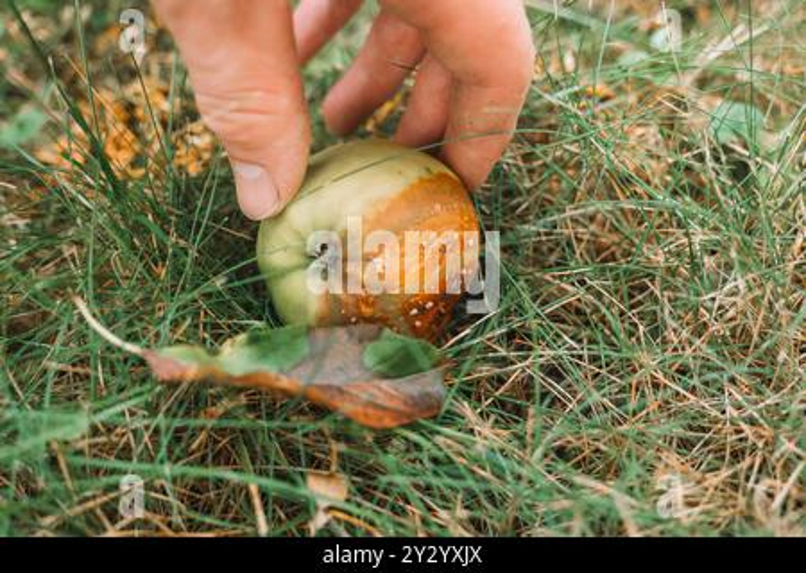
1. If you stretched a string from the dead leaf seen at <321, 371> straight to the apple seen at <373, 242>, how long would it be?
About 1.4 inches
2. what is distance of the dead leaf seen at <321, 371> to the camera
About 11.4 inches
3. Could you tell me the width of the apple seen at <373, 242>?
About 2.2 inches
